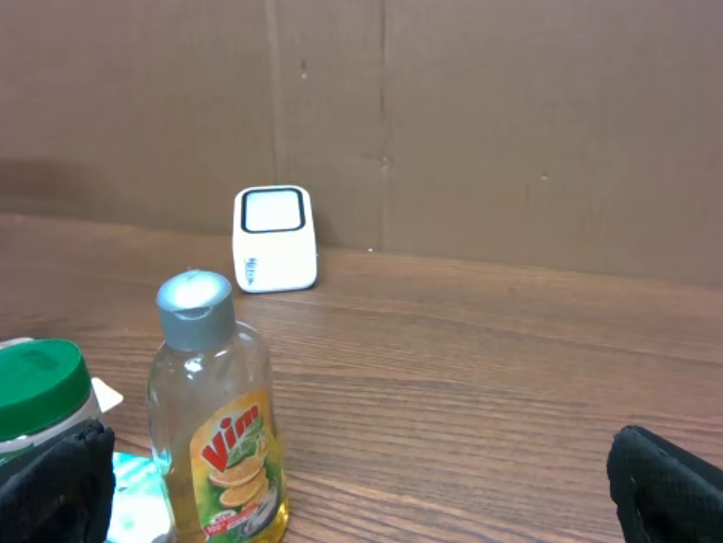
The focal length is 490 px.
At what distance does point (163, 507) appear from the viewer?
271 millimetres

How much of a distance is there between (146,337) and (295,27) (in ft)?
1.26

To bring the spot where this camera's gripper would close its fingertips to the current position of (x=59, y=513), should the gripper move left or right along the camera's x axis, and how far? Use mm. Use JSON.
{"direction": "left", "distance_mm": 52}

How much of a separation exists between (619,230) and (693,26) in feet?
0.70

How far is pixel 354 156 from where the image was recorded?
0.62 metres

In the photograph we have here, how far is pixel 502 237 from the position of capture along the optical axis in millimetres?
603

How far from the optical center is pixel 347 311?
51.9 cm

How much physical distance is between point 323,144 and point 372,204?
99 millimetres

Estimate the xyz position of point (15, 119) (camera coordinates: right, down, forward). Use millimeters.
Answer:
(-529, -233, 756)

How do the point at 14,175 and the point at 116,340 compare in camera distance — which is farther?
the point at 14,175

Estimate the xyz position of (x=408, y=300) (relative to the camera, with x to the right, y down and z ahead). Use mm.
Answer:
(53, 32, 538)

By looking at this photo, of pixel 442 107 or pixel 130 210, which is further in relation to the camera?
pixel 130 210

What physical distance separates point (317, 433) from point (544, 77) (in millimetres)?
426

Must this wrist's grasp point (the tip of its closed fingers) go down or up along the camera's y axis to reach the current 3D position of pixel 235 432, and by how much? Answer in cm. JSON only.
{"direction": "down", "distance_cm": 4.1}

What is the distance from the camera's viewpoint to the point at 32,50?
696 mm

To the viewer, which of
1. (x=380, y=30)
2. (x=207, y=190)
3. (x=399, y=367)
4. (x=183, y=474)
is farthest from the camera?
(x=207, y=190)

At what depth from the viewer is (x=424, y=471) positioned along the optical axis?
32.5 centimetres

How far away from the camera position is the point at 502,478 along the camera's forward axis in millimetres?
317

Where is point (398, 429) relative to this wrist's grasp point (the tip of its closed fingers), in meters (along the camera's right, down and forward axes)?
(0.025, 0.082, 0.265)

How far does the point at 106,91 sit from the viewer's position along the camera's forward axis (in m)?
0.69

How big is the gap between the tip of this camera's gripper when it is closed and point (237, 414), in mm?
149

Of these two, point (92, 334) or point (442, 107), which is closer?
point (92, 334)

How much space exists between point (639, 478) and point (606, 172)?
52.5 cm

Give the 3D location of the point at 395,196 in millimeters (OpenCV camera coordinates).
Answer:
(44, -95, 623)

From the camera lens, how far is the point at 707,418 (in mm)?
363

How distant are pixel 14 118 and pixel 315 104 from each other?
50.0 centimetres

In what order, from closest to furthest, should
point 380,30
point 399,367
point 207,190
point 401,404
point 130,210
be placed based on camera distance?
1. point 401,404
2. point 399,367
3. point 380,30
4. point 207,190
5. point 130,210
